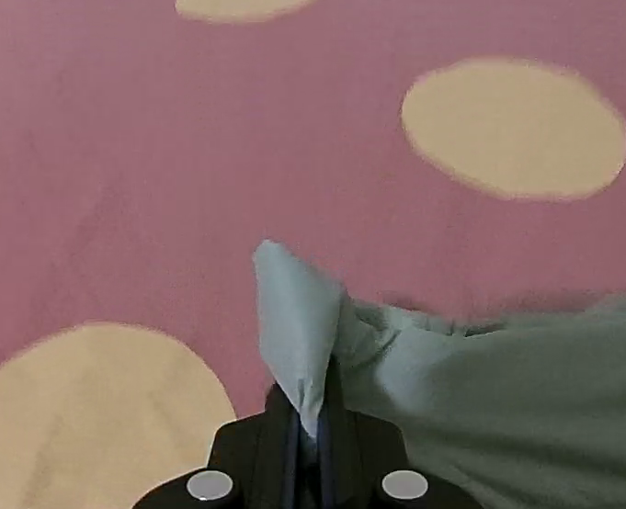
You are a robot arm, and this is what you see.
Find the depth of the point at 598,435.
14.3cm
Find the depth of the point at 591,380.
14.8cm
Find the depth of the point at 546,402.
14.9cm
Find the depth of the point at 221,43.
31.9cm
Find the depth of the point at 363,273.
20.3cm
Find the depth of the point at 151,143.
26.6cm
